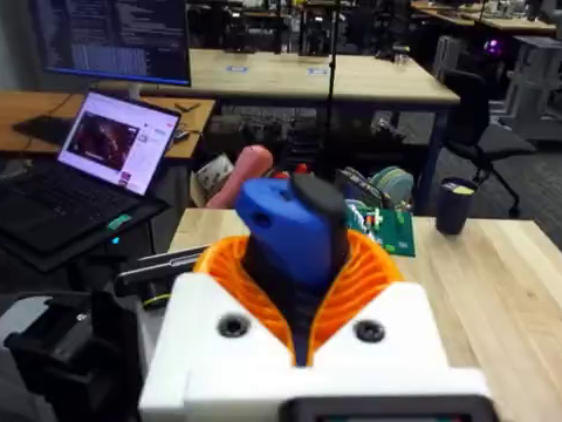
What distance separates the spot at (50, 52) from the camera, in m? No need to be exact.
approx. 1.71 metres

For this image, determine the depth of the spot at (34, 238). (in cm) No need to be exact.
approx. 87 centimetres

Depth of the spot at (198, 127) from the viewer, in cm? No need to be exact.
approx. 177 centimetres

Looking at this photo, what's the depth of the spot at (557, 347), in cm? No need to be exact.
approx. 62 centimetres

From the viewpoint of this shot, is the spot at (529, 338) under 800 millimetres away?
yes

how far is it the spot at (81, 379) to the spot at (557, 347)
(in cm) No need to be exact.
approx. 64 centimetres

